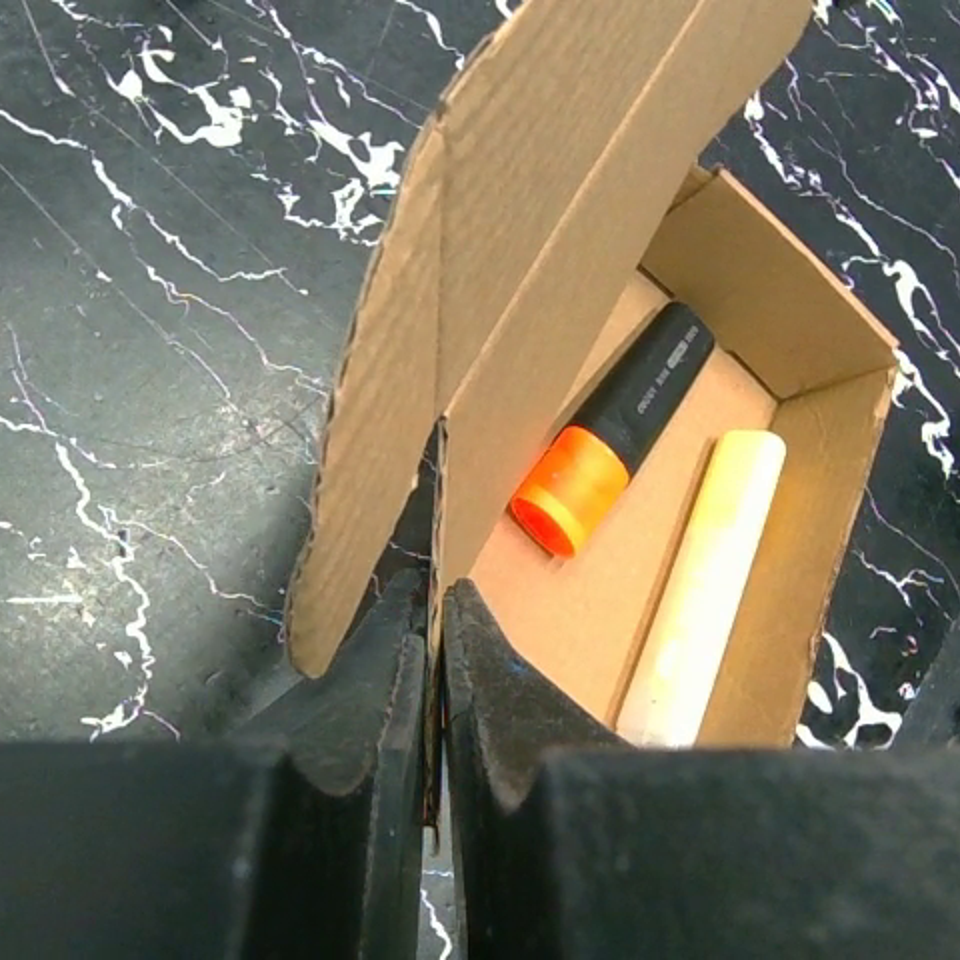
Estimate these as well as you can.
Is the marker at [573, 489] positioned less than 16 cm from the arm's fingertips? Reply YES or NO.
YES.

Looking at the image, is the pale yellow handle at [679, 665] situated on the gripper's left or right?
Right.

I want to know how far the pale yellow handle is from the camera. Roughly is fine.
~26 cm.

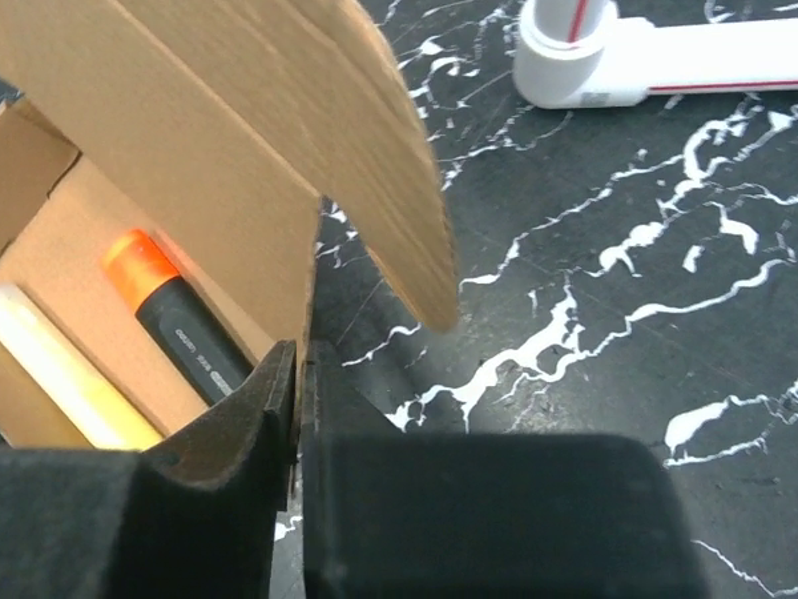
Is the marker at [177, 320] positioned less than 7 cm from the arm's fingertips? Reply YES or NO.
NO.

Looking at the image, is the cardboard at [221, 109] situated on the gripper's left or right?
Left.

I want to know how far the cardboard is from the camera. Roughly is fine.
~13 cm.

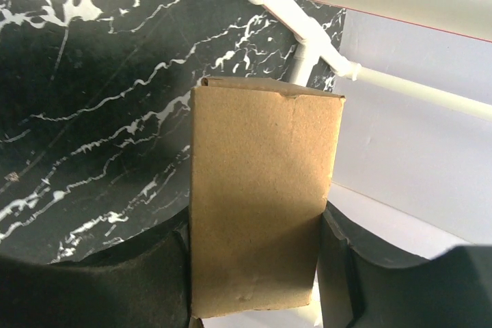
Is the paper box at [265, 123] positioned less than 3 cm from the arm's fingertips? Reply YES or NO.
NO.

